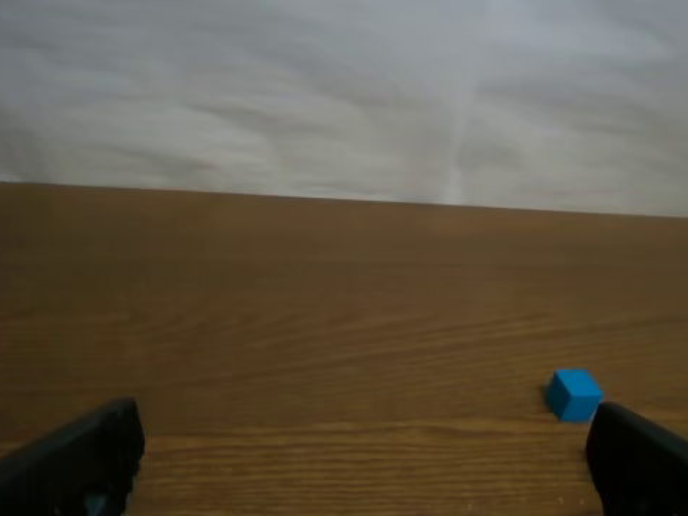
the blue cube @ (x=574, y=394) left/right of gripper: right
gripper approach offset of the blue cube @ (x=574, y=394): 7.6in
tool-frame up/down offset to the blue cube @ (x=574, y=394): 6.3in down
